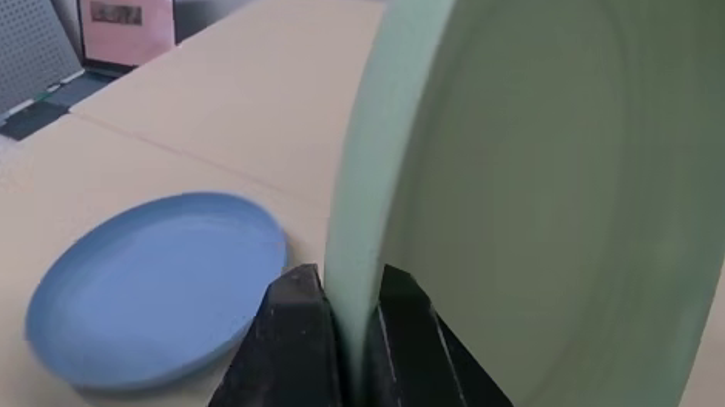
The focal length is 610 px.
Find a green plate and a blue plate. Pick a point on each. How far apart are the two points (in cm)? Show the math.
Green plate: at (611, 20), depth ~ 14.0 cm
Blue plate: at (155, 293), depth ~ 43.2 cm
Gap across the image ~ 18.9 cm
Depth gap = 43.2 - 14.0 = 29.2 cm
Total distance = sqrt(gap across the image**2 + depth gap**2) = sqrt(18.9**2 + 29.2**2) = 34.8 cm
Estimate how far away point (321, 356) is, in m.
0.067
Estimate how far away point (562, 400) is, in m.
0.166
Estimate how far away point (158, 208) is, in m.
0.495
